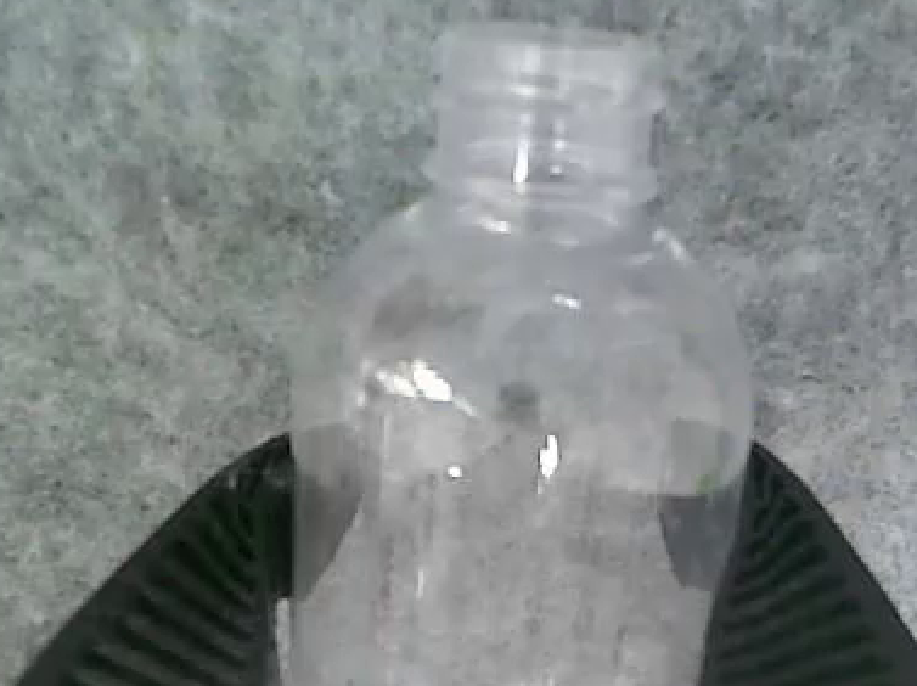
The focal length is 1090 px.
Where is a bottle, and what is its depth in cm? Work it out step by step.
Position in the image: (524, 400)
Opposite edges: (296, 441), (746, 452)
Apparent span = sqrt((746 - 296)^2 + (452 - 441)^2) = 450 px
Physical span ≈ 5.3 cm
Depth = focal length * physical span / apparent span = 1090 * 5.3 / 450 = 12.8 cm
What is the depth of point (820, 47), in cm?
12.5
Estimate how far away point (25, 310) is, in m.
0.126
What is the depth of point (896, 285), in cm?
13.7
